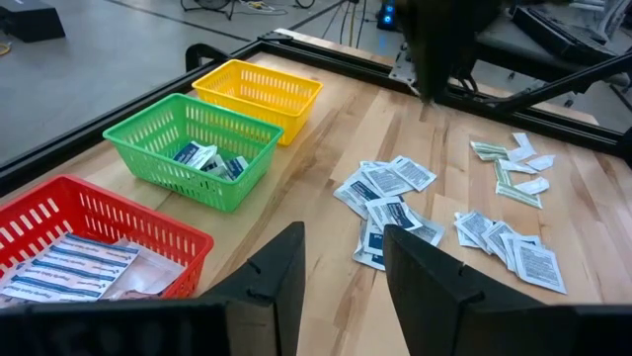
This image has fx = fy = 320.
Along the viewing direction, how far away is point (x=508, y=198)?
approximately 42.7 centimetres
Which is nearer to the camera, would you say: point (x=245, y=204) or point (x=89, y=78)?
point (x=245, y=204)
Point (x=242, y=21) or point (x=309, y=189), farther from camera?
point (x=242, y=21)
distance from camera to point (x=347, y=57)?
approximately 69.0 centimetres
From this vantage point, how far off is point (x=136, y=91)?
approximately 217.3 centimetres
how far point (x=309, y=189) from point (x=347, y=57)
approximately 41.9 centimetres
